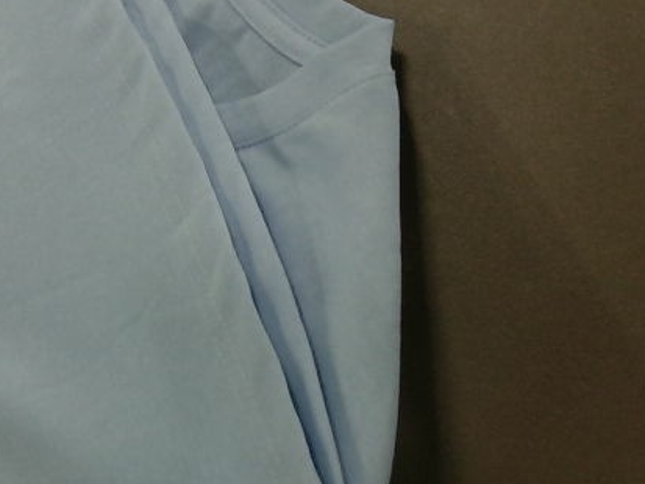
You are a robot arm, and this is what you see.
<question>Which of the two, point (136,313) or point (581,398), is further from the camera?</question>
<answer>Point (136,313).</answer>
<question>How far is point (300,311) from point (42,306)? Use metres.</question>
<answer>Roughly 0.098 m.</answer>
<question>which one is more distant point (211,464) or point (42,306)</question>
<answer>Point (42,306).</answer>
<question>What's the depth to point (100,455)? Use metres.</question>
<answer>Roughly 0.230 m.</answer>
<question>How far is point (452,102) from where the picture was taken? Use metres.</question>
<answer>Roughly 0.216 m.</answer>
<question>How far from the camera would you say point (300,311) is? Use metres.</question>
<answer>Roughly 0.216 m.</answer>
